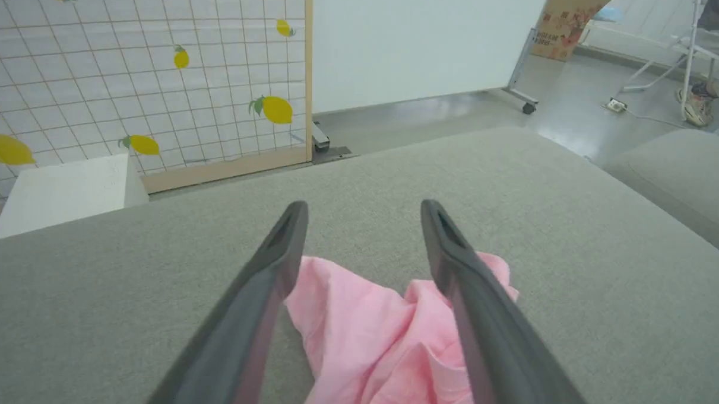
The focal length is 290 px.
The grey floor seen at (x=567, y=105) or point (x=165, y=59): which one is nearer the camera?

point (x=165, y=59)

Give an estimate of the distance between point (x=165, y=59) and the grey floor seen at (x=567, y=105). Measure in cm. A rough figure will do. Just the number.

186

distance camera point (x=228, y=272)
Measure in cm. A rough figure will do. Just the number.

25

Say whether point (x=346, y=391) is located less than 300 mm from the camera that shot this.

yes

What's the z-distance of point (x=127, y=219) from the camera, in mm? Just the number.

286

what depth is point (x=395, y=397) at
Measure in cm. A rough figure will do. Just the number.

16

